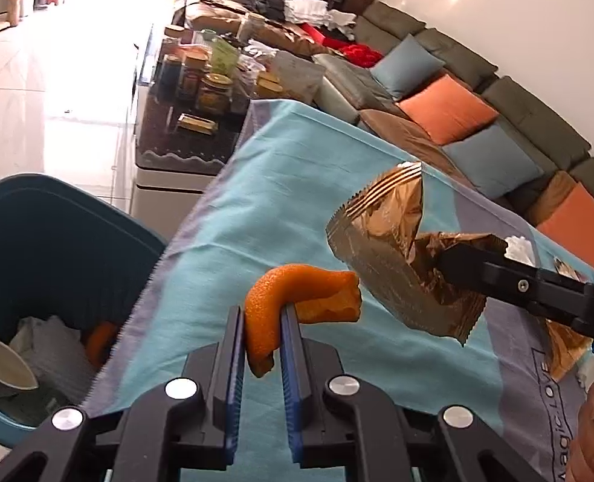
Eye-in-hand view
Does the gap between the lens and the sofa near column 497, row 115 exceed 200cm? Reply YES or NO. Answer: NO
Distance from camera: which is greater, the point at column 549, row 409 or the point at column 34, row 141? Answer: the point at column 34, row 141
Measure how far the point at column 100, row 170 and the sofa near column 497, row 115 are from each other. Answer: 178.0cm
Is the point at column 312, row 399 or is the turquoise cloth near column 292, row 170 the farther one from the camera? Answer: the turquoise cloth near column 292, row 170
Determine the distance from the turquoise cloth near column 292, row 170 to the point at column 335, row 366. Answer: 22.0cm
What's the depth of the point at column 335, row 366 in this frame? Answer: 8.9cm
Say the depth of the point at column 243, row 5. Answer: 242.0cm
